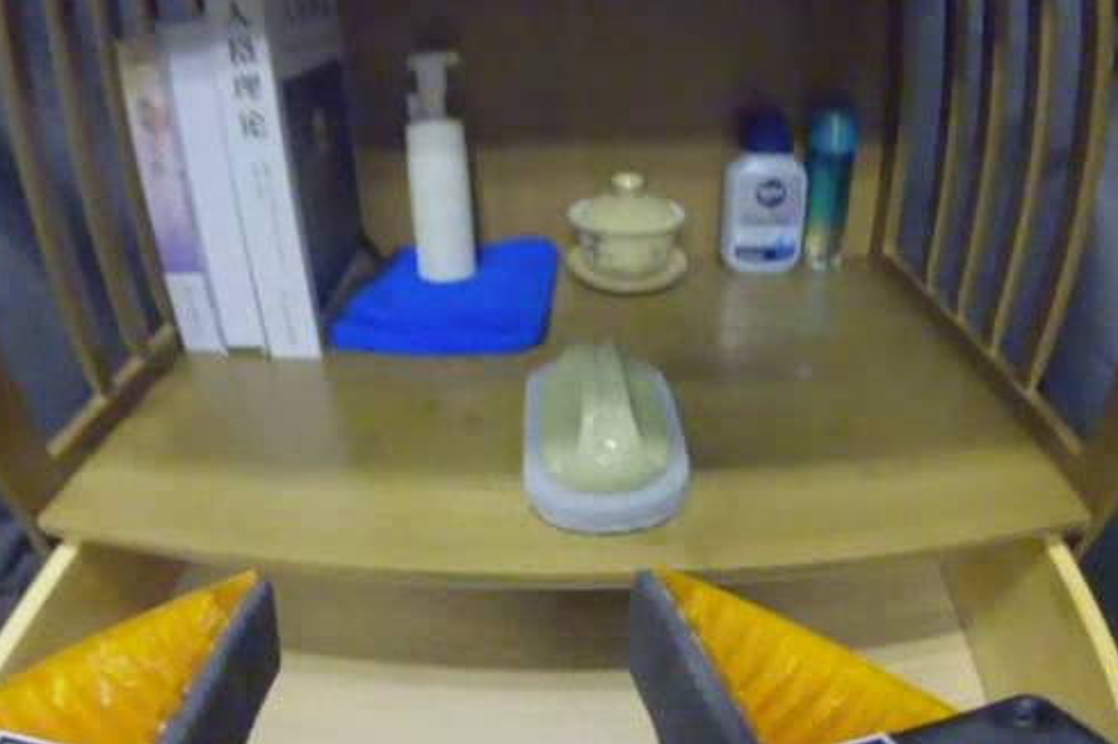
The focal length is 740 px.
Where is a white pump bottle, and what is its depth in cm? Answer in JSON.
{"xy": [436, 170], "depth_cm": 50.9}
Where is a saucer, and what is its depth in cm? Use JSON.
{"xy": [626, 233], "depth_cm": 48.1}
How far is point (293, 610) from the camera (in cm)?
39.0
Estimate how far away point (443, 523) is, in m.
0.314
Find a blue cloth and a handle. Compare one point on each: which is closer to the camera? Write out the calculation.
Blue cloth: at (452, 304), depth ≈ 48.2 cm
Handle: at (603, 446), depth ≈ 29.9 cm
Compare the depths: 29.9 < 48.2
Closer: handle
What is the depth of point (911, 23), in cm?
42.1
